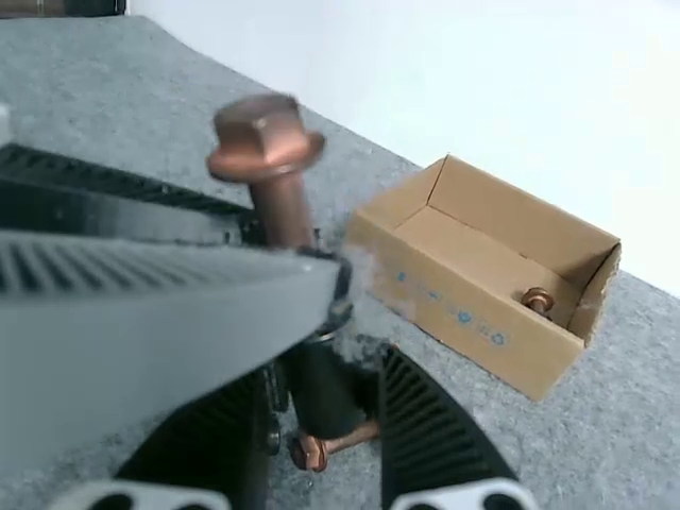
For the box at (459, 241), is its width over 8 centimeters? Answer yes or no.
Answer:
yes
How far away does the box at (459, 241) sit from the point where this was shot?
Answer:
approximately 39.6 centimeters
